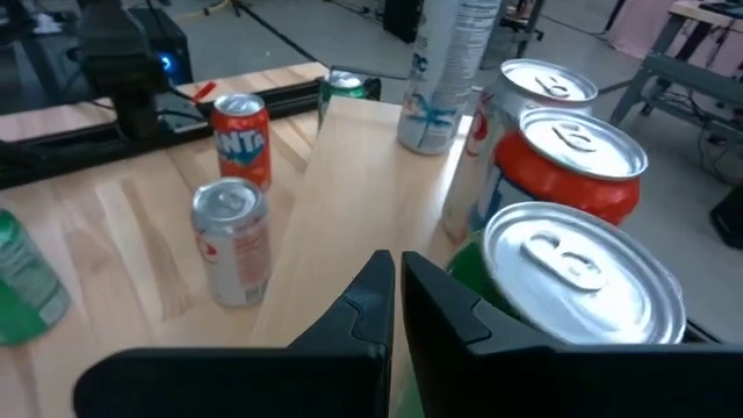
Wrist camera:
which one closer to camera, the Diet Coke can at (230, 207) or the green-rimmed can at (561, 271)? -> The green-rimmed can, it seems.
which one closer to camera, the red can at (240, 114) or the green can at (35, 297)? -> The green can, it seems.
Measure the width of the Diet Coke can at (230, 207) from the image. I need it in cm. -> Best guess: 5.8 cm.
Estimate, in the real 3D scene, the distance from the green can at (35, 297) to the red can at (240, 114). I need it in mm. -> Just about 249 mm.
